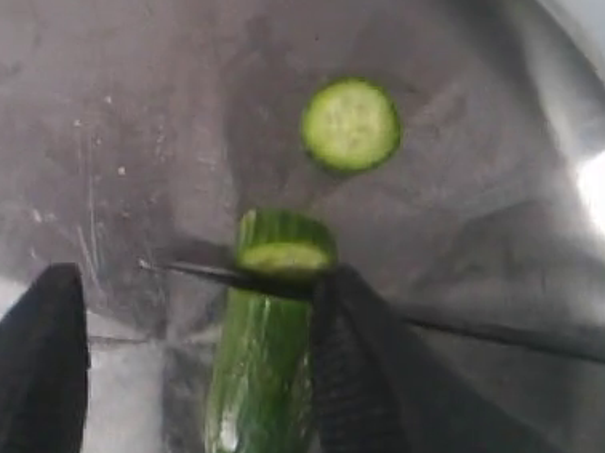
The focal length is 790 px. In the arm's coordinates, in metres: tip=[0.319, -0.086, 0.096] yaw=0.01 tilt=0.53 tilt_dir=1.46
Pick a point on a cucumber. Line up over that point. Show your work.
Cucumber: pixel (349, 119)
Going straight down, the gripper lands at: (172, 291)
Gap right in the picture: about 0.044 m
Gap up in the picture: about 0.044 m
Picture right, in the arm's axes = (cos(yaw), sin(yaw)) = (cos(0.01), sin(0.01)) = (1.000, 0.010)
Picture up, in the arm's axes = (-sin(yaw), cos(yaw)) = (-0.010, 1.000)
Move = gap right * picture right + gap up * picture up = 0.044 * (1.000, 0.010) + 0.044 * (-0.010, 1.000) = (0.044, 0.044) m
Target = tip + move = (0.319, -0.086) + (0.044, 0.044) = (0.363, -0.042) m
Distance to move = sqrt(0.044^2 + 0.044^2) = 0.062 m
Lined up to begin with (within 0.02 m)? 0.062 >= 0.02, so no
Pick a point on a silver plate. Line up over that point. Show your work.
Silver plate: pixel (55, 52)
Going straight down, the gripper lands at: (172, 291)
Gap right in the picture: about -0.031 m
Gap up in the picture: about 0.061 m
Picture right, in the arm's axes = (cos(yaw), sin(yaw)) = (cos(0.01), sin(0.01)) = (1.000, 0.010)
Picture up, in the arm's axes = (-sin(yaw), cos(yaw)) = (-0.010, 1.000)
Move = gap right * picture right + gap up * picture up = -0.031 * (1.000, 0.010) + 0.061 * (-0.010, 1.000) = (-0.032, 0.061) m
Target = tip + move = (0.319, -0.086) + (-0.032, 0.061) = (0.287, -0.025) m
Distance to move = sqrt((-0.032)^2 + 0.061^2) = 0.069 m
Lined up to begin with (within 0.02 m)? 0.069 >= 0.02, so no
